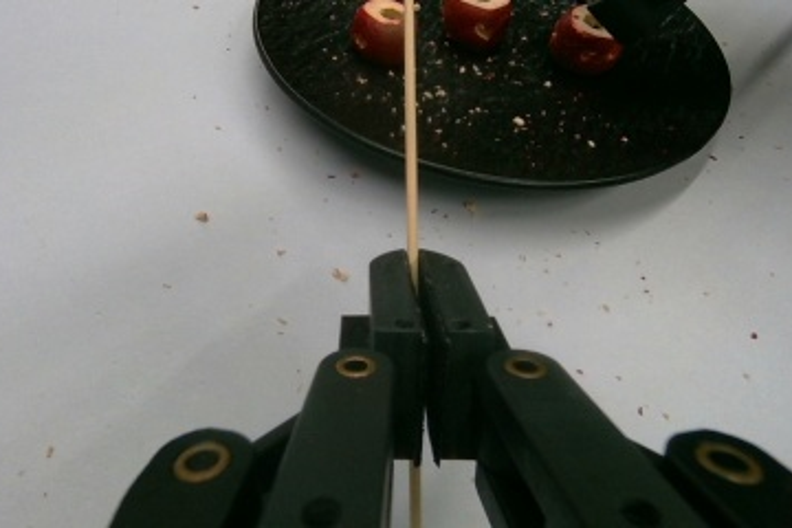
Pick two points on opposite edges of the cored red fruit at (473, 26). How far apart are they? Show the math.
Physical size ≈ 2.8 cm
Opposite edges: (445, 26), (507, 26)
Apparent size = 507 − 445 = 62 px
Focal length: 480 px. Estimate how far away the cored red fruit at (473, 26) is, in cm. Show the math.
Depth = focal length × physical size ÷ apparent size = 480 × 2.8 ÷ 62 = 21.7 cm
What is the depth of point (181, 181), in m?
0.18
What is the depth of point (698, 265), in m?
0.17
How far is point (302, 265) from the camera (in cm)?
16.1
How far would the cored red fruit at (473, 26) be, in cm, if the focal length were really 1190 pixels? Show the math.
Depth = focal length × physical size ÷ apparent size = 1190 × 2.8 ÷ 62 = 53.7 cm
